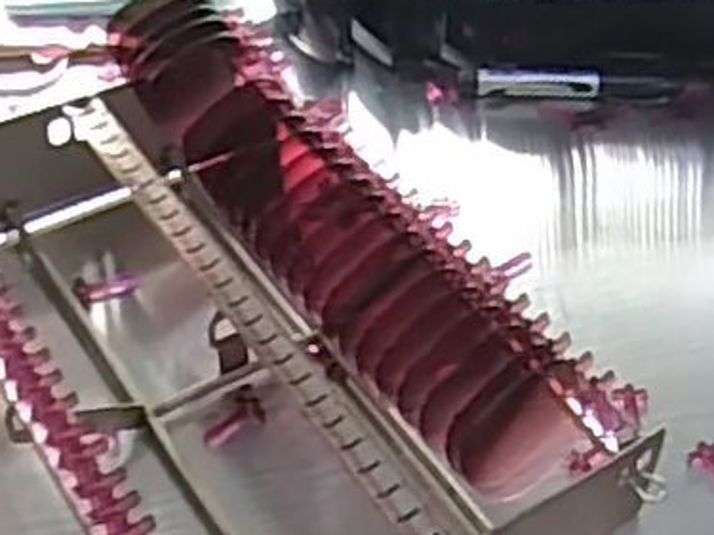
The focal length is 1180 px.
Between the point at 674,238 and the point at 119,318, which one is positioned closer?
the point at 119,318

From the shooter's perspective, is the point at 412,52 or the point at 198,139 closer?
the point at 198,139

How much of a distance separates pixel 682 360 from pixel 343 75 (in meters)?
0.293

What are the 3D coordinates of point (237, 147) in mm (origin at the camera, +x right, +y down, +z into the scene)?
(-63, -63, 633)

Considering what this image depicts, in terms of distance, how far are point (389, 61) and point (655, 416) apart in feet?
0.984

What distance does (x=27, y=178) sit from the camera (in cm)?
59.6

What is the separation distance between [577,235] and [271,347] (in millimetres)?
343

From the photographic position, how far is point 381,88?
2.400 ft

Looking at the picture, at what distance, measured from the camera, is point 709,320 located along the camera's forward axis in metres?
0.566

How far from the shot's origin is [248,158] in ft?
2.090

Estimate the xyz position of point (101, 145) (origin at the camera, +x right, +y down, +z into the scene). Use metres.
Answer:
(-0.117, -0.056, 0.561)

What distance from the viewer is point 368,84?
0.731 metres

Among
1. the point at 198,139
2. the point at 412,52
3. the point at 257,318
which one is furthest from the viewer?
the point at 412,52

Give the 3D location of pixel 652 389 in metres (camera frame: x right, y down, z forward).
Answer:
(0.137, 0.057, 0.536)

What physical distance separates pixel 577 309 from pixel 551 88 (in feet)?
0.549

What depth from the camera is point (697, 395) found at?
532 mm

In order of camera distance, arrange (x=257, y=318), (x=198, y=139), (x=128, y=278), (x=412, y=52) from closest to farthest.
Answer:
(x=257, y=318)
(x=198, y=139)
(x=128, y=278)
(x=412, y=52)

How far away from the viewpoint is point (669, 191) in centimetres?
76.3

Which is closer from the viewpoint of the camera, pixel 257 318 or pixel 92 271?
pixel 257 318

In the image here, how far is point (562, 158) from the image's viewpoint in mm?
746

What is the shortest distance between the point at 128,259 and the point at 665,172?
34.8 cm

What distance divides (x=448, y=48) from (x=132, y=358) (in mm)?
258

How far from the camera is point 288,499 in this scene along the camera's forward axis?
1.922 ft
